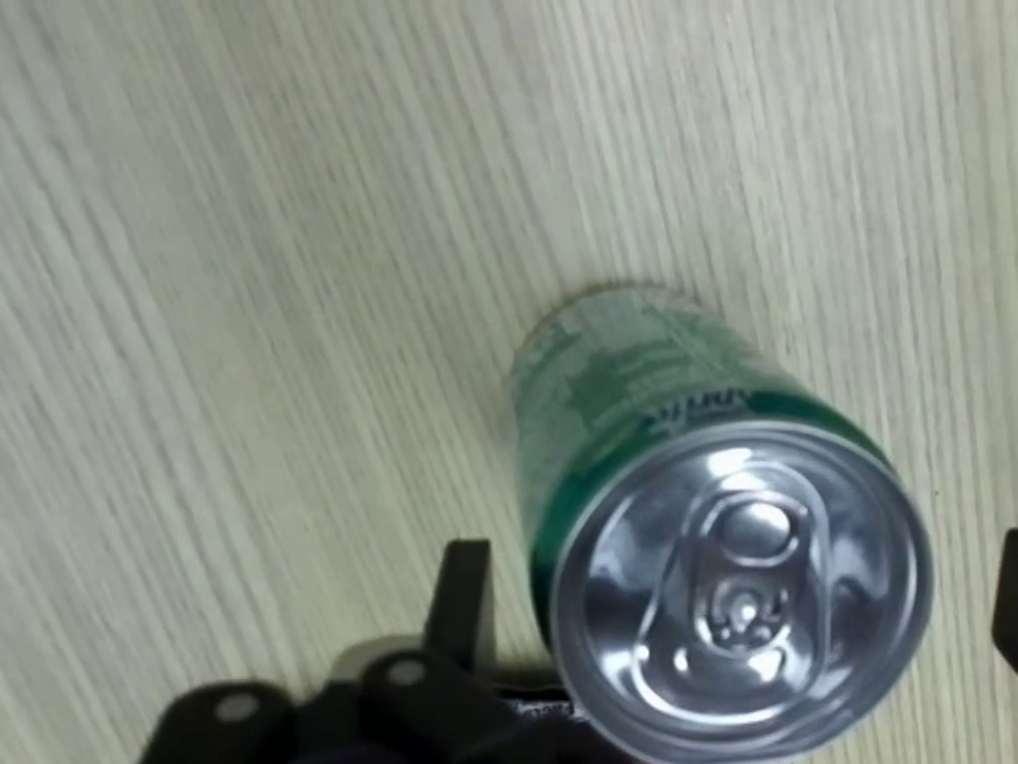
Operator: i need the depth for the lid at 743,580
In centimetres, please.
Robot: Depth: 13.5 centimetres.
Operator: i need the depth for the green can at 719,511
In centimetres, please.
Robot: Depth: 13.2 centimetres.
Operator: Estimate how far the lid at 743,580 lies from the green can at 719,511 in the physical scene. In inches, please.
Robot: roughly 0.4 inches
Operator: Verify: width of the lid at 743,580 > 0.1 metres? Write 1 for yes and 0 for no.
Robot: 0
